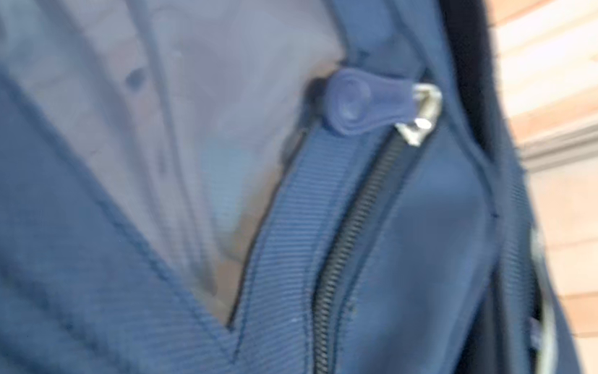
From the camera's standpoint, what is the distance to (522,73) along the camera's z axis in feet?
2.200

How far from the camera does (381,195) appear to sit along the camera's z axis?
0.429ft

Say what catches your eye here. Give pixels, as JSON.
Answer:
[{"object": "closed zipper", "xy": [326, 314]}]

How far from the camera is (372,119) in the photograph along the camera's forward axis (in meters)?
0.129

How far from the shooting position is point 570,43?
63.0cm

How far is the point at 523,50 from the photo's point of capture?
0.634 meters

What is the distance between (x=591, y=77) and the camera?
2.233 feet
